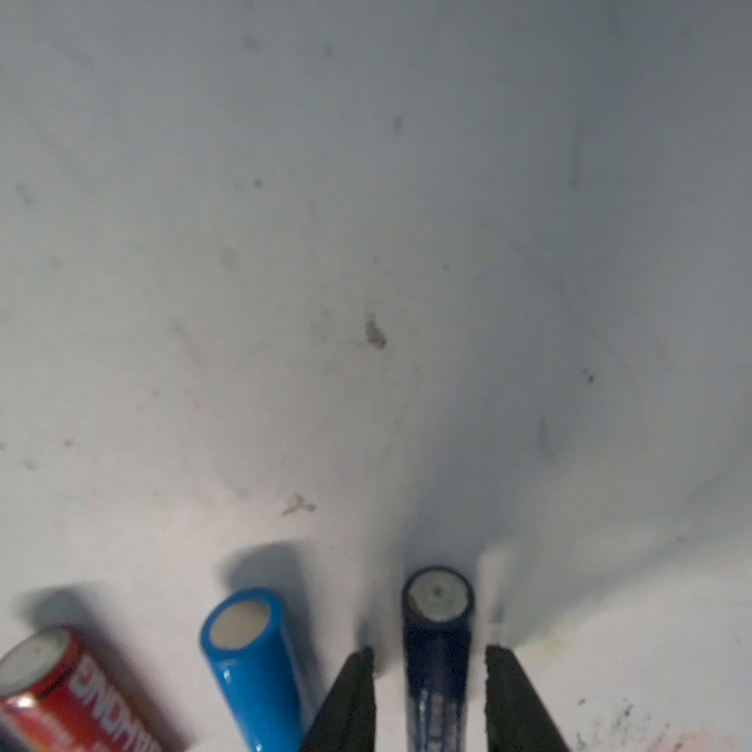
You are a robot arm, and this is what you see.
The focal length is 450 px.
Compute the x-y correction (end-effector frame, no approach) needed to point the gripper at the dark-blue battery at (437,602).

right: 0.1 inches, up: 0.9 inches

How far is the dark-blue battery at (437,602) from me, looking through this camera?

3.1 inches

